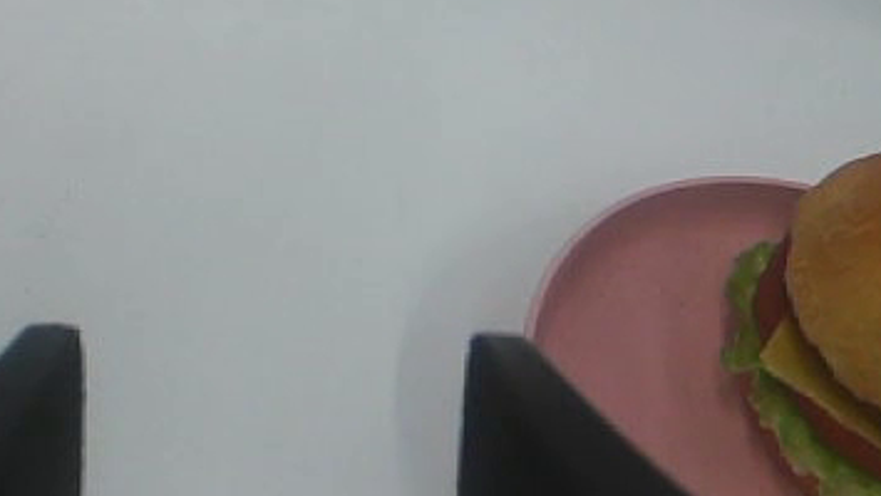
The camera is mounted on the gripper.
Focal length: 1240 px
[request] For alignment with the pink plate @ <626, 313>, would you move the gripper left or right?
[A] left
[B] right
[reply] B
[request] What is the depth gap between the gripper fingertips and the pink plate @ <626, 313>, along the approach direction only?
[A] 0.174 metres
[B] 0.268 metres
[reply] B
